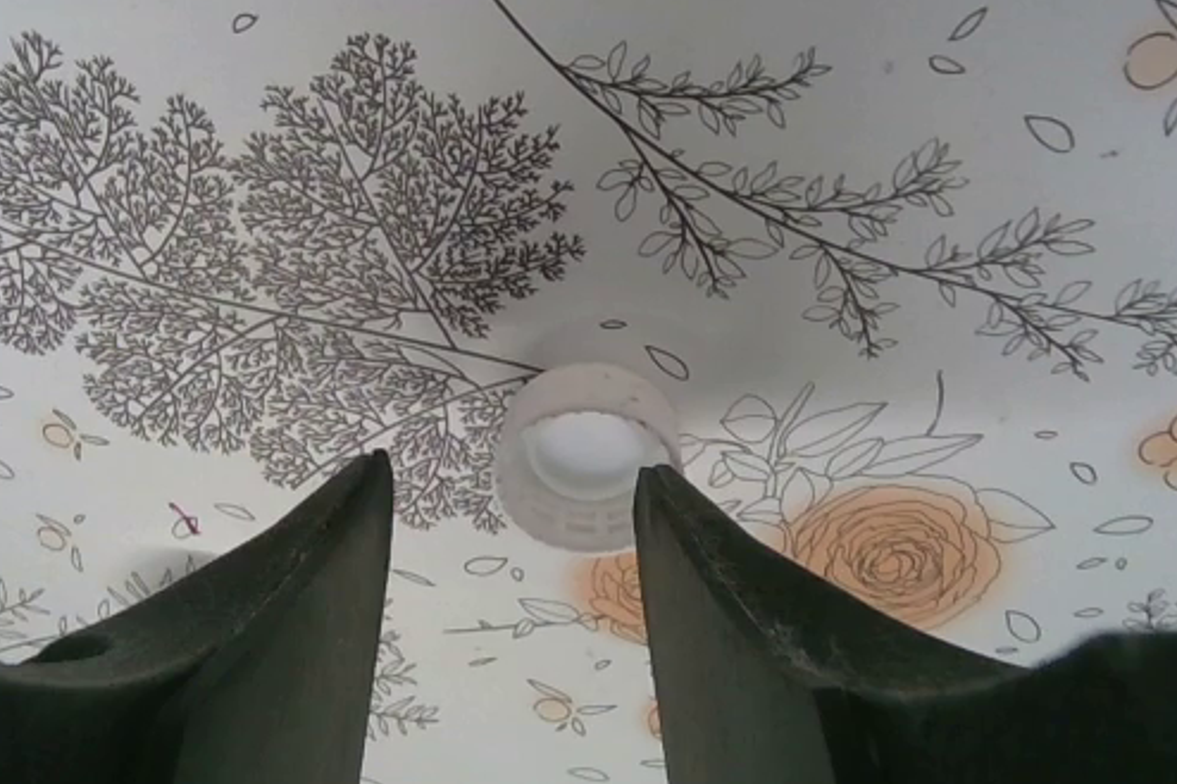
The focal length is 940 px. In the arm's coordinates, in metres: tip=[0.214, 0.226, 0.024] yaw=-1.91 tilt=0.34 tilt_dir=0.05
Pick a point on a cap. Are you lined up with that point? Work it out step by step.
Cap: at (584, 446)
Going straight down, the gripper lands at: (517, 451)
Error right in the picture ≈ 0.011 m
Error up in the picture ≈ 0.002 m
Picture right, in the arm's axes = (cos(yaw), sin(yaw)) = (cos(-1.91), sin(-1.91)) = (-0.333, -0.943)
Picture up, in the arm's axes = (-sin(yaw), cos(yaw)) = (0.943, -0.333)
Move = error right × picture right + error up × picture up = 0.011 × (-0.333, -0.943) + 0.002 × (0.943, -0.333) = (-0.002, -0.011) m
Goal = tip + move = (0.214, 0.226) + (-0.002, -0.011) = (0.212, 0.215) m
Distance to move = √((-0.002)² + (-0.011)²) = 0.011 m
Lined up (within 0.02 m)? 0.011 < 0.02, so yes
